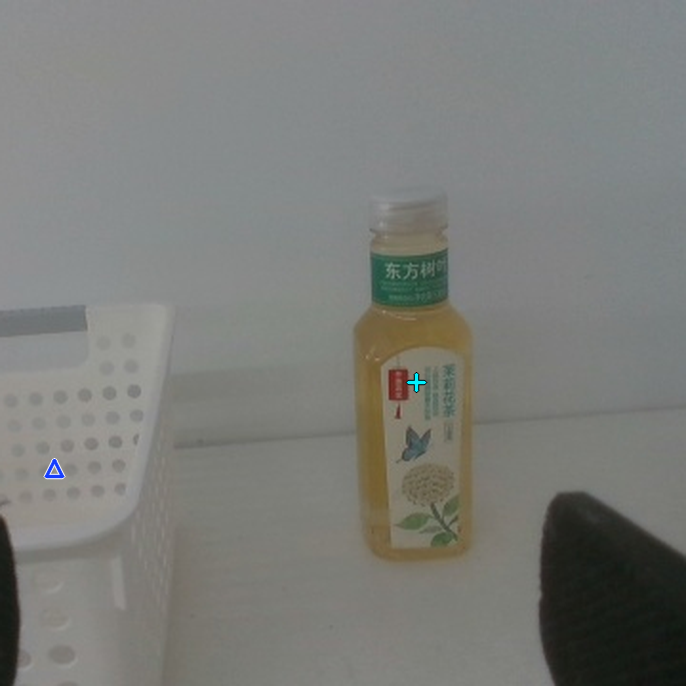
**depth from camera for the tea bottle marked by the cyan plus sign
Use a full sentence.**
From where the picture was taken, the tea bottle marked by the cyan plus sign is about 43.7 centimetres away.

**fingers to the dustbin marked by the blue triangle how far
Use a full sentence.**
Distance from the claw tips to the dustbin marked by the blue triangle is estimated at 44.9 centimetres.

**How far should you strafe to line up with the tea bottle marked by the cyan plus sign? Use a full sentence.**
Lining my fingers up with the tea bottle marked by the cyan plus sign takes a sideways move of 8.0 centimetres to the right.

